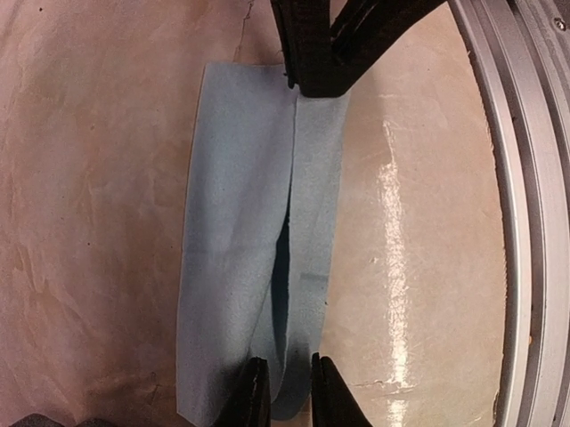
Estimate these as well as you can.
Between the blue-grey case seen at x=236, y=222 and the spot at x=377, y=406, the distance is 3.6 inches.
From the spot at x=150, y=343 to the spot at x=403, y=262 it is 4.0 inches.
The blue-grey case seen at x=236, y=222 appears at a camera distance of 4.1 inches.
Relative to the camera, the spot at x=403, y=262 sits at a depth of 4.3 inches.
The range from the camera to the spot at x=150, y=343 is 4.3 inches.
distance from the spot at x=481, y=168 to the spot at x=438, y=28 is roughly 2.8 inches
